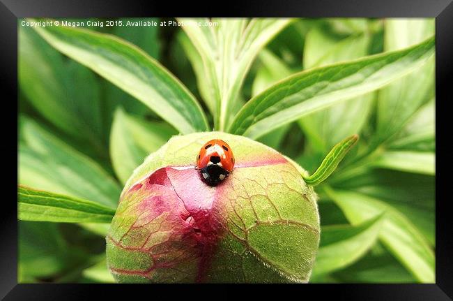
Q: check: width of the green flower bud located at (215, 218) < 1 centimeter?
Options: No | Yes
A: No
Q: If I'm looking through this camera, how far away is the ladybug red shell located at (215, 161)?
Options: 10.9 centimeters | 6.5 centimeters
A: 10.9 centimeters
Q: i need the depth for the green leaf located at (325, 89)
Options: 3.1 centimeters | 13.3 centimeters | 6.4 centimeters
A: 13.3 centimeters
